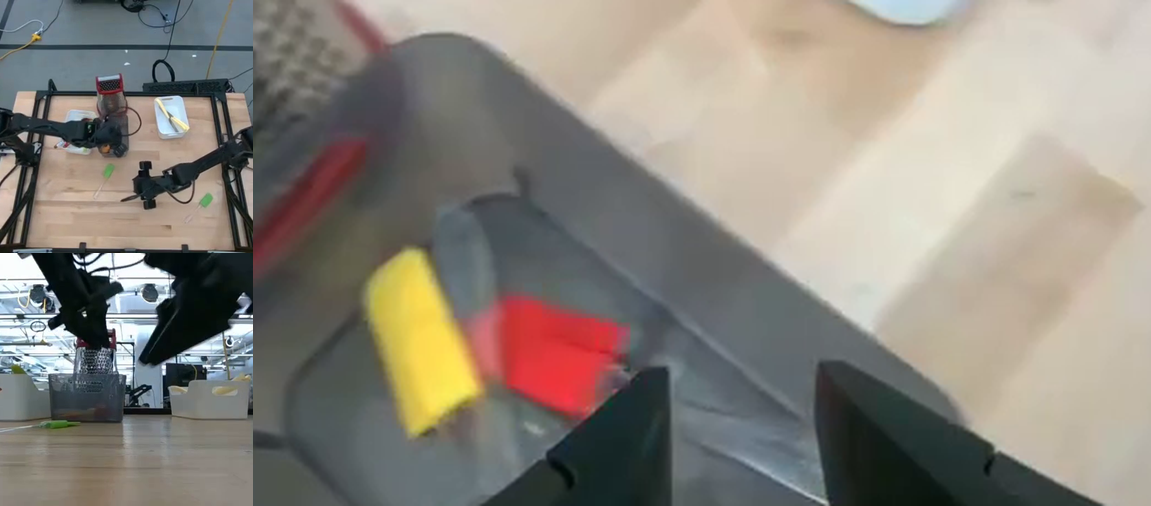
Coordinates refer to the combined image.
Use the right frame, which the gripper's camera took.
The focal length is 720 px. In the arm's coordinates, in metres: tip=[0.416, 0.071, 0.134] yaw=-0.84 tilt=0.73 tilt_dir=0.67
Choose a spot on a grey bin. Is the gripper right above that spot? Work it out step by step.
Grey bin: pixel (689, 337)
Going straight down, the gripper lands at: (683, 473)
Gap right in the image ≈ 0.002 m
Gap up in the image ≈ 0.047 m
Image right, in the arm's axes = (cos(yaw), sin(yaw)) = (cos(-0.84), sin(-0.84)) = (0.667, -0.745)
Image up, in the arm's axes = (-sin(yaw), cos(yaw)) = (0.745, 0.667)
Move = gap right * image right + gap up * image up = 0.002 * (0.667, -0.745) + 0.047 * (0.745, 0.667) = (0.036, 0.030) m
Goal = tip + move = (0.416, 0.071) + (0.036, 0.030) = (0.452, 0.101) m
Length of the move = sqrt(0.036^2 + 0.030^2) = 0.047 m
Lined up (within 0.02 m)? 0.047 >= 0.02, so no
